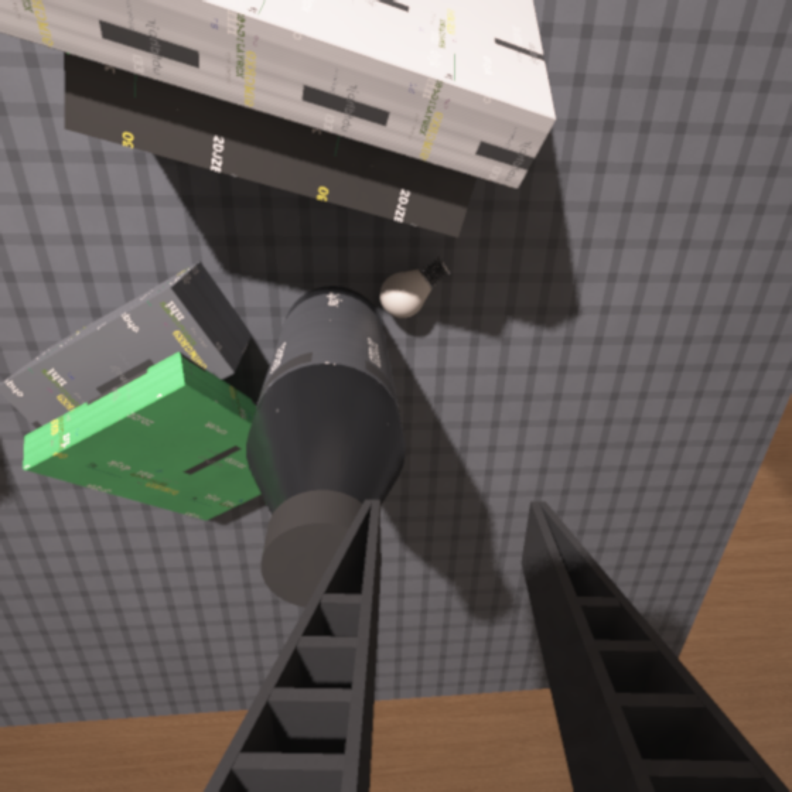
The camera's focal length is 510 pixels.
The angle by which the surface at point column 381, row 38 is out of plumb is 31 deg.
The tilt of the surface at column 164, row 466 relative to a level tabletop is 33 deg.
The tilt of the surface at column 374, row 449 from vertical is 23 deg.
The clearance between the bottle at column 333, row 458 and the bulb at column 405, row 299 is 0.005 meters.
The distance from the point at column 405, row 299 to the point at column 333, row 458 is 0.126 meters.
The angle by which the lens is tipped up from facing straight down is 28 deg.
